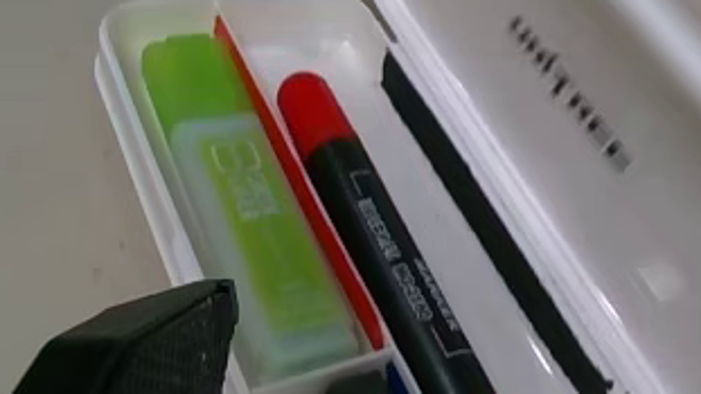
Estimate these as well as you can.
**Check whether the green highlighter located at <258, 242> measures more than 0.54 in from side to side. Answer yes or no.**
Yes

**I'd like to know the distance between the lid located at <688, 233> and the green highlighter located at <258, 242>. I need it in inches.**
4.3

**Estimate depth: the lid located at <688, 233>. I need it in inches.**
8.8

